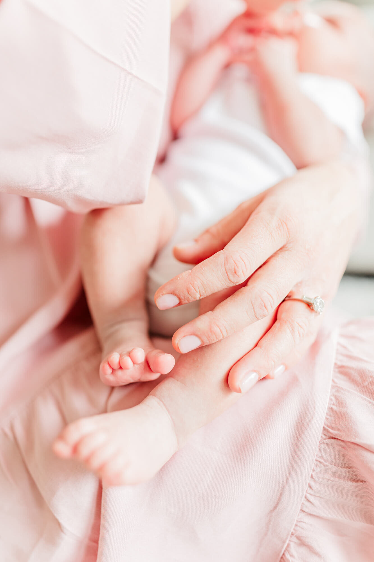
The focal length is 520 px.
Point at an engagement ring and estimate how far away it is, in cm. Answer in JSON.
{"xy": [310, 302], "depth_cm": 24.9}
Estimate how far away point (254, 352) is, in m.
0.23
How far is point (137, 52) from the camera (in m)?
0.21
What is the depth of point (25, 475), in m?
0.24
